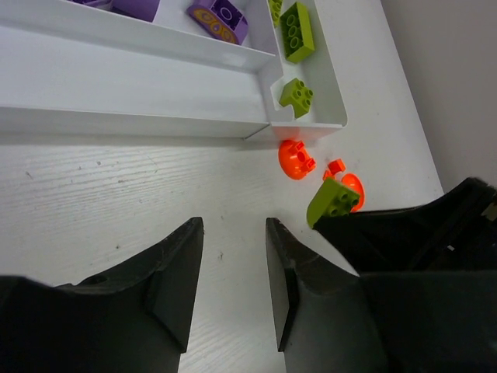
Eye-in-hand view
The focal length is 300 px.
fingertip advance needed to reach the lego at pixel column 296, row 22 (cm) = 32.1
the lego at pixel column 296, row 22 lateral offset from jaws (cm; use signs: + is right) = +6.5
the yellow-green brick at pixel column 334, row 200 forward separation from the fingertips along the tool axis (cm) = 7.8
